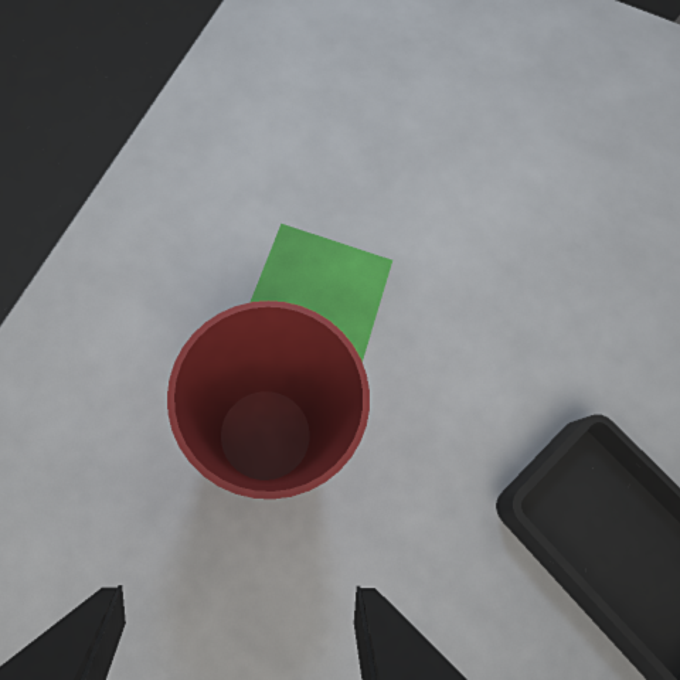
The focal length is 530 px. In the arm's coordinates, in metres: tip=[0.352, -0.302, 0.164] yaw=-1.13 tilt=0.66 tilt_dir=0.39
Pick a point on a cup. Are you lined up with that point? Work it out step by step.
Cup: pixel (268, 400)
Going straight down, the gripper lands at: (248, 562)
Gap right in the image ≈ 0.009 m
Gap up in the image ≈ 0.093 m
Image right, in the arm's axes = (cos(yaw), sin(yaw)) = (cos(-1.13), sin(-1.13)) = (0.427, -0.904)
Image up, in the arm's axes = (-sin(yaw), cos(yaw)) = (0.904, 0.427)
Move = gap right × image right + gap up × image up = 0.009 × (0.427, -0.904) + 0.093 × (0.904, 0.427) = (0.088, 0.032) m
New position = tip + move = (0.352, -0.302) + (0.088, 0.032) = (0.440, -0.270) m
Distance to move = √(0.088² + 0.032²) = 0.094 m
Lined up (within 0.02 m)? 0.094 ≥ 0.02, so no
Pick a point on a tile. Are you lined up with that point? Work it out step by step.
Tile: pixel (326, 281)
Going straight down, the gripper lands at: (248, 562)
Gap right in the image ≈ 0.046 m
Gap up in the image ≈ 0.176 m
Image right, in the arm's axes = (cos(yaw), sin(yaw)) = (cos(-1.13), sin(-1.13)) = (0.427, -0.904)
Image up, in the arm's axes = (-sin(yaw), cos(yaw)) = (0.904, 0.427)
Move = gap right × image right + gap up × image up = 0.046 × (0.427, -0.904) + 0.176 × (0.904, 0.427) = (0.179, 0.034) m
New position = tip + move = (0.352, -0.302) + (0.179, 0.034) = (0.531, -0.268) m
Distance to move = √(0.179² + 0.034²) = 0.182 m
Lined up (within 0.02 m)? 0.182 ≥ 0.02, so no
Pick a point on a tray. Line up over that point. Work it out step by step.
Tray: pixel (633, 553)
Going straight down, the gripper lands at: (248, 562)
Gap right in the image ≈ 0.229 m
Gap up in the image ≈ 0.006 m
Image right, in the arm's axes = (cos(yaw), sin(yaw)) = (cos(-1.13), sin(-1.13)) = (0.427, -0.904)
Image up, in the arm's axes = (-sin(yaw), cos(yaw)) = (0.904, 0.427)
Move = gap right × image right + gap up × image up = 0.229 × (0.427, -0.904) + 0.006 × (0.904, 0.427) = (0.103, -0.204) m
New position = tip + move = (0.352, -0.302) + (0.103, -0.204) = (0.455, -0.506) m
Distance to move = √(0.103² + (-0.204)²) = 0.229 m
Lined up before the move (within 0.02 m)? 0.229 ≥ 0.02, so no
